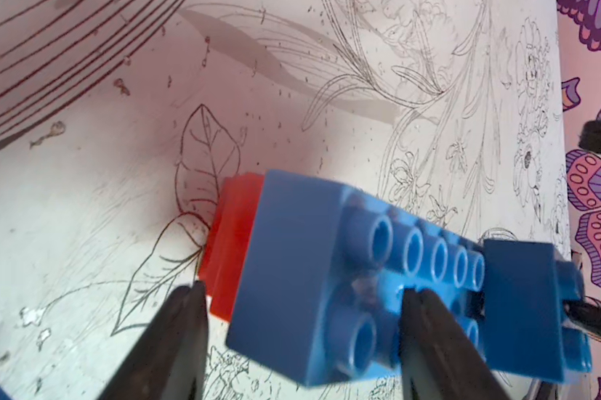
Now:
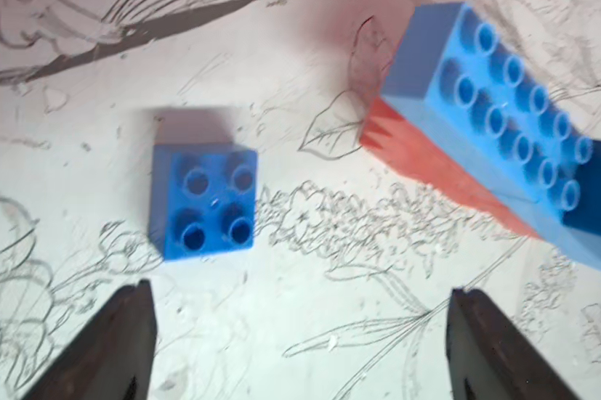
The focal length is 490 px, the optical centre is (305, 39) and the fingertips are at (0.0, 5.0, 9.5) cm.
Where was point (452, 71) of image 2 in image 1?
[345, 306]
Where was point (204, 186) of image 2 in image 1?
out of view
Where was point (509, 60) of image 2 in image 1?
[409, 238]
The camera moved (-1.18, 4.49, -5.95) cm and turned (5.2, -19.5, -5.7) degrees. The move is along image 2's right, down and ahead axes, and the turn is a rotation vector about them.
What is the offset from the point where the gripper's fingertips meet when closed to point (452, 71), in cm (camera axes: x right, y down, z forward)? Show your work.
Same point in image 1: (345, 306)
Lens distortion: small
Without the rotation = (345, 306) rotated by (-5.2, 19.5, 5.7) degrees = (498, 406)
Disparity in y = 406 - 71 = 335 px
Pixels from centre = 406 - 39 = 367 px
Depth = (focal length * move down - pixels from centre * move ahead) / disparity = (490 * 4.49 - 367 * (-5.95)) / 335 = (2200.1 - (-2183.65)) / 335 = 4383.75 / 335 = 13.1 cm
Right of the camera = (x - centre x) * depth / focal length = (452 - 305) * 13.1 / 490 = 3.9 cm
Down from the camera = (y - centre y) * depth / focal length = (71 - 39) * 13.1 / 490 = 0.9 cm
Offset = (right, down, depth) - fingertips = (3.9, 0.9, 13.1) - (0.0, 5.0, 9.5) = (3.9, -4.1, 3.6) cm
If I closed now, would that point be between the fingertips? no
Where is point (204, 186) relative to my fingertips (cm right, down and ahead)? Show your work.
Same point in image 1: out of view, so can't triangulate
Estimated depth: about 15.7 cm
Right of the camera: about -3.2 cm
Down from the camera: about 4.4 cm
Offset = (right, down, depth) - fingertips = (-3.2, 4.4, 15.7) - (0.0, 5.0, 9.5) = (-3.2, -0.6, 6.2) cm
If I closed now, would that point be between the fingertips? no
